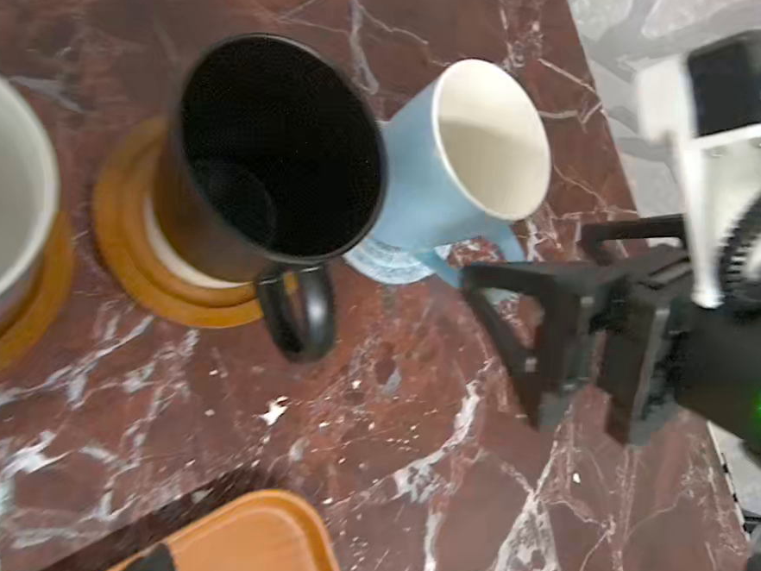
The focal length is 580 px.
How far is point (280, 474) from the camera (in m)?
0.307
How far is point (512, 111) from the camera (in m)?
0.334
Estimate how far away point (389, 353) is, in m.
0.365
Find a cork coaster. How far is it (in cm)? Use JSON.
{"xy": [178, 300], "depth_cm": 28.5}
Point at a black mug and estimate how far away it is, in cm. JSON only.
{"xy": [270, 182], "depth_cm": 31.2}
